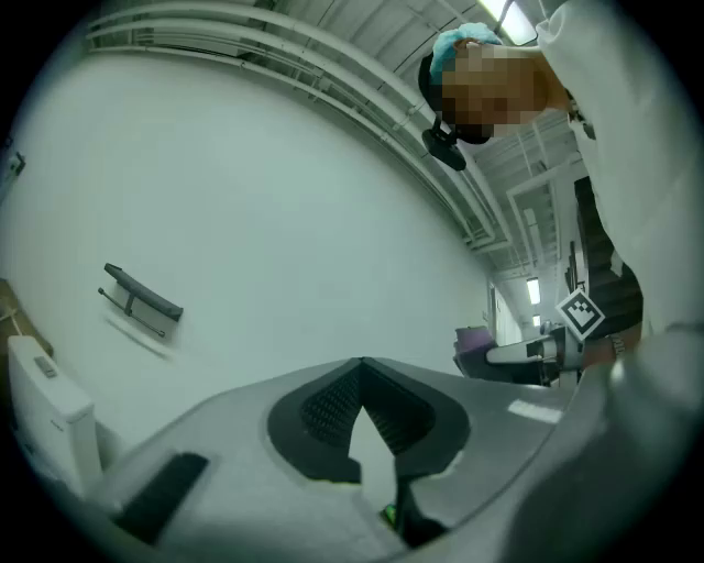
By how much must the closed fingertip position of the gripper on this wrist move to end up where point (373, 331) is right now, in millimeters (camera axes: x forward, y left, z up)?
(664, -75, -208)

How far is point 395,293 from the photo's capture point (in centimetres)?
91.4

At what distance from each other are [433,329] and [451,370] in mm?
425

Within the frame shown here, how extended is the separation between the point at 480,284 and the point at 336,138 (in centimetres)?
219.2

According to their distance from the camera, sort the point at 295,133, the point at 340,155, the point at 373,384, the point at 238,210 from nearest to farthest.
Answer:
the point at 373,384
the point at 238,210
the point at 295,133
the point at 340,155

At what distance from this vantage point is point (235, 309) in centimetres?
48.5

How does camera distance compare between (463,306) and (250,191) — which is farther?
(463,306)

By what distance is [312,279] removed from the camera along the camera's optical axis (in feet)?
2.185

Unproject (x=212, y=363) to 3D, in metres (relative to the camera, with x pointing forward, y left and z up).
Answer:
(0.402, 0.462, -0.279)

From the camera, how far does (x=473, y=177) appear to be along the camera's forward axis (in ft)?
3.626

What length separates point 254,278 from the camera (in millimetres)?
542

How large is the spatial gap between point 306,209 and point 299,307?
0.443 m

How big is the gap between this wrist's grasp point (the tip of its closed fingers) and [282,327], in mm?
542

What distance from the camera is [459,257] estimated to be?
1572 mm

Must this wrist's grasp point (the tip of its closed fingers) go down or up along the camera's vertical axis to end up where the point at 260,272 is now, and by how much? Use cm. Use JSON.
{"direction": "up", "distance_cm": 7.2}

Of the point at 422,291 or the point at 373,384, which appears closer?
the point at 373,384

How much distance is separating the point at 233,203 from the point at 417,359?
1.214m

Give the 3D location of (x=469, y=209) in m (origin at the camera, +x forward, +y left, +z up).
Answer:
(1.645, -1.319, 0.793)

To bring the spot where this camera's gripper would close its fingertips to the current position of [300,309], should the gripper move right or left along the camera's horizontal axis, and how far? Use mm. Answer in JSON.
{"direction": "left", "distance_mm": 219}

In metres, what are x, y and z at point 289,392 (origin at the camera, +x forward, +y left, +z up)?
(0.067, 0.032, -0.055)

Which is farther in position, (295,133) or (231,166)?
(295,133)

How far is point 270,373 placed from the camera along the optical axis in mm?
495

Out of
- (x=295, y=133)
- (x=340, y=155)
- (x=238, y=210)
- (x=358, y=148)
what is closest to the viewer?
(x=238, y=210)

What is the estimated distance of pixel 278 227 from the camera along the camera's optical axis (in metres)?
0.630

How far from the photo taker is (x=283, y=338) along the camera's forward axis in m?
0.552

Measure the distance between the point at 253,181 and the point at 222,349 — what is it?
67.4 centimetres

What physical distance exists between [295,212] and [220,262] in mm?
370
